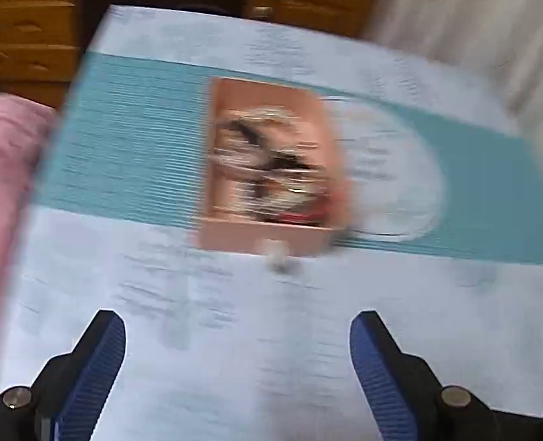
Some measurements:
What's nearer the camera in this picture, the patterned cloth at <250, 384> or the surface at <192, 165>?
The patterned cloth at <250, 384>.
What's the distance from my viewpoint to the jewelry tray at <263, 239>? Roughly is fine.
About 35 centimetres.
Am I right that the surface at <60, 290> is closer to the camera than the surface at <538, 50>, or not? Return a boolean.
True
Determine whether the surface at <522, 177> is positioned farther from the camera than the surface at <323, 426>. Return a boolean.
True
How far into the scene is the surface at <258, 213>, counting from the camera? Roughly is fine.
About 38 centimetres.
